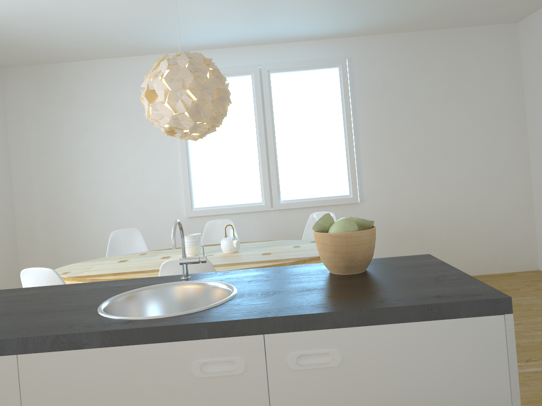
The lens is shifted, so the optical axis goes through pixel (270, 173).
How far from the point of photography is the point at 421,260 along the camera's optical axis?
5.33 ft

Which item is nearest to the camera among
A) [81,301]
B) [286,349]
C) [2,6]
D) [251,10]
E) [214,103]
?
[286,349]

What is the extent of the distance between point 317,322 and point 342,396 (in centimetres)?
19

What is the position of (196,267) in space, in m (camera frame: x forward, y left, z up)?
(2.42, 0.39, -0.49)

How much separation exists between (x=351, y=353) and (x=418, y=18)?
4216 millimetres

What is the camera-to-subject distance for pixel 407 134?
5.10 m

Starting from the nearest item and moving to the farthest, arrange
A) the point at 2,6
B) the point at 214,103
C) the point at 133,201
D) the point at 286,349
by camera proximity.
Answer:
the point at 286,349, the point at 214,103, the point at 2,6, the point at 133,201

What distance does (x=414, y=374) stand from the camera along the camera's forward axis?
1125mm

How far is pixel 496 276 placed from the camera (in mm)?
4991

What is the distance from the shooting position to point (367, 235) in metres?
1.48

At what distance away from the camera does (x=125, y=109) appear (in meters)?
5.13

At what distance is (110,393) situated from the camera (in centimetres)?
113

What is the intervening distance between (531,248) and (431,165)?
1412 millimetres

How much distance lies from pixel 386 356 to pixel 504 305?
31cm

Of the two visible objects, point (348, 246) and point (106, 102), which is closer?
point (348, 246)

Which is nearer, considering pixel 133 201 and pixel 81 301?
pixel 81 301

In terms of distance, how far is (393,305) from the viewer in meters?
1.14

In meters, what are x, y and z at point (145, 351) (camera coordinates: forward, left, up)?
(1.13, 0.30, -0.43)

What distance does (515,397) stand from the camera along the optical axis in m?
1.12

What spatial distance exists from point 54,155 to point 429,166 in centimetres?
411

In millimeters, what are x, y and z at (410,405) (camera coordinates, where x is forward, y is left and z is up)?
(1125, -336, -557)

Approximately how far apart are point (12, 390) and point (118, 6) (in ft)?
10.4
